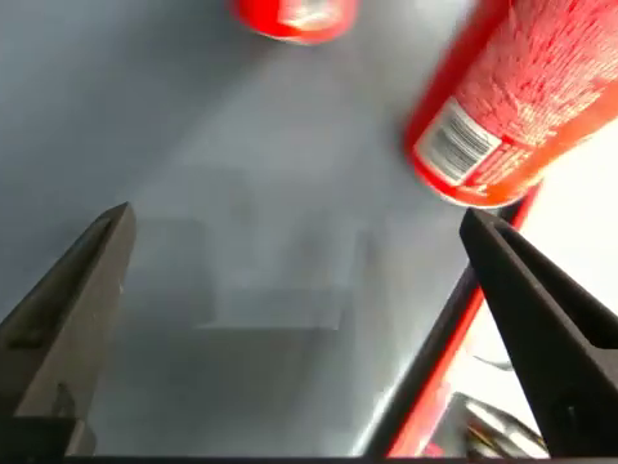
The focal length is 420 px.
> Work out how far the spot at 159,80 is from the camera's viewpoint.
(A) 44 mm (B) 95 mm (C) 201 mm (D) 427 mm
(C) 201 mm
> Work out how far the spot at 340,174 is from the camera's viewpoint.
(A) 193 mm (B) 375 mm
(A) 193 mm
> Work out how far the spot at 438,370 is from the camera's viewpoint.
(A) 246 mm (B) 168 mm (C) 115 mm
(B) 168 mm
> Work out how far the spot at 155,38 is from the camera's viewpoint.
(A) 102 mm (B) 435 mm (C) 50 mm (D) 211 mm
(D) 211 mm
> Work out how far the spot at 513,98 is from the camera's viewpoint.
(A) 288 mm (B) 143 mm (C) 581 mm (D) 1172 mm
(B) 143 mm
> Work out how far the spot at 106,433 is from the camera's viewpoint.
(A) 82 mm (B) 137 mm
(B) 137 mm
